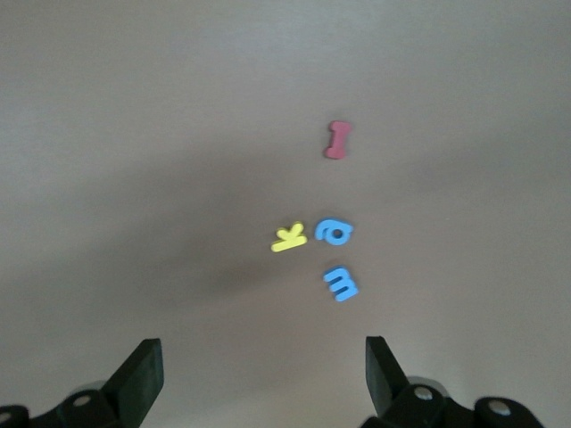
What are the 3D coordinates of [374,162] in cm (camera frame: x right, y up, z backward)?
(8.0, 4.8, -31.7)

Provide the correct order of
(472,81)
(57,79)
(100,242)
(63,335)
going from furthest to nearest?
(63,335) > (100,242) > (472,81) > (57,79)

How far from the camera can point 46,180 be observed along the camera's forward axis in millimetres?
301

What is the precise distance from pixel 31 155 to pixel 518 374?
57.1 centimetres

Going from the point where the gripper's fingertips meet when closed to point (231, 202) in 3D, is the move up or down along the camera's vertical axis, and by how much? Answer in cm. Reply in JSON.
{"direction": "up", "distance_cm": 7.1}

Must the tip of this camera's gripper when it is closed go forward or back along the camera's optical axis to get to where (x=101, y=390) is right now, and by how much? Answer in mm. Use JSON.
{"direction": "back", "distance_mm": 54}

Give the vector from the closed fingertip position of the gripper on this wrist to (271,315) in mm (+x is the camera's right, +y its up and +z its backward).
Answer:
(-6, -46, -200)

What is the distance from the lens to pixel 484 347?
39.8 centimetres

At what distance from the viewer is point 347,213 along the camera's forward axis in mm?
332

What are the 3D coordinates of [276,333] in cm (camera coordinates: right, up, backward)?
(-1.2, -12.8, -37.2)

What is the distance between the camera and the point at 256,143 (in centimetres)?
30.4

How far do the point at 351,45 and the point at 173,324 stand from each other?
1.037 ft

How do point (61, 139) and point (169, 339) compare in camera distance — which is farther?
point (169, 339)

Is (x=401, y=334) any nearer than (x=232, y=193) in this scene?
No

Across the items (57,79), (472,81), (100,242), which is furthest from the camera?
(100,242)

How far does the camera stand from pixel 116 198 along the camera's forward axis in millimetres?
311

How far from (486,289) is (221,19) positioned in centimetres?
37.1

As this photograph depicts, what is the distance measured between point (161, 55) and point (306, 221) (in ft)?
0.618

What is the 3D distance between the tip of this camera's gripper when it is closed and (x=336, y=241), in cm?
18.1

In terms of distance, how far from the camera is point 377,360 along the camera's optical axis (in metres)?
0.126

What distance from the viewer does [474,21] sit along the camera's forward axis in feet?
0.928

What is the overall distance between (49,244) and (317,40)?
0.303 m

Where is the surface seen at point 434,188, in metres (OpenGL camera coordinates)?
(0.140, 0.026, -0.329)

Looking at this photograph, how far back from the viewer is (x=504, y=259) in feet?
1.185

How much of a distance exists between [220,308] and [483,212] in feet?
0.925

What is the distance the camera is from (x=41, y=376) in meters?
0.369

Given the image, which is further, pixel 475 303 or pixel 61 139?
pixel 475 303
